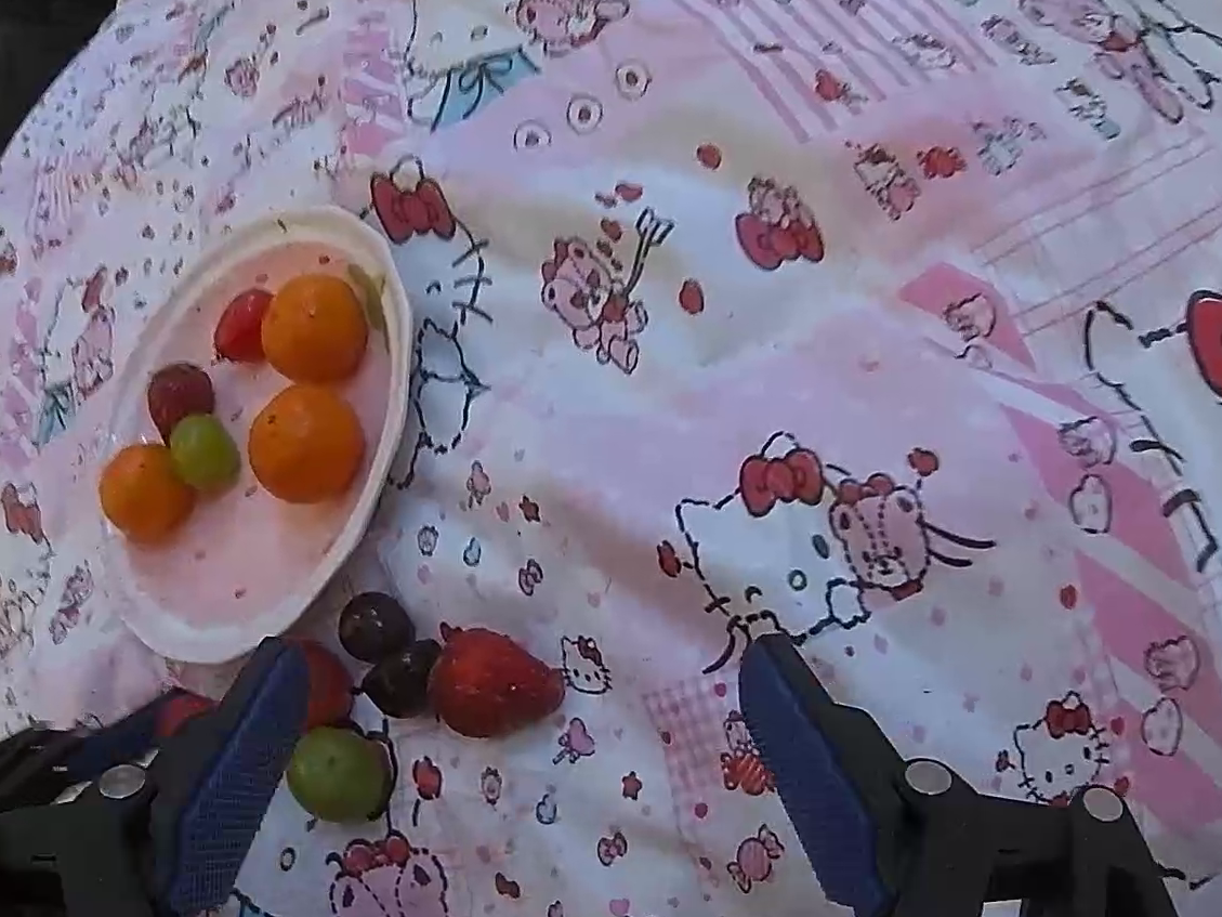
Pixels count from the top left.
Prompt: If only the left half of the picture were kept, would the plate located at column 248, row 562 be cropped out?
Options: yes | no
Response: no

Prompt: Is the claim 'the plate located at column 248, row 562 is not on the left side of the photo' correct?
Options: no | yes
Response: no

